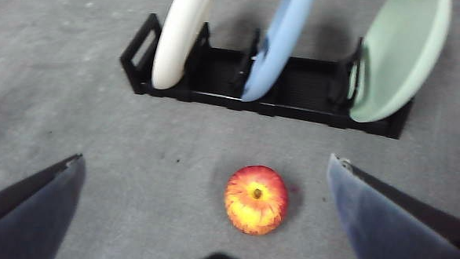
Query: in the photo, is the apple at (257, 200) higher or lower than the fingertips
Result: The apple at (257, 200) is lower in the photo.
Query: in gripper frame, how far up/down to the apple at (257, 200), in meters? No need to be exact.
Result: The up/down offset of the apple at (257, 200) from the tool axis, in gripper coordinates, is 0.17 m down.
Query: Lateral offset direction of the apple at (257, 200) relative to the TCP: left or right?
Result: From what I can see, right.
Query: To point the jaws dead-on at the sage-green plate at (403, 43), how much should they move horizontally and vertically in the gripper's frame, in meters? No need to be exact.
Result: The gripper should go 0.25 m to the right and 0.03 m down.
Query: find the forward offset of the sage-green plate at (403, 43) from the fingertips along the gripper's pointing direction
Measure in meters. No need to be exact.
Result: Roughly 0.34 m ahead of the tips.
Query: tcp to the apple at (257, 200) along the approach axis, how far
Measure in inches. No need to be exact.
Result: 8 in ahead.
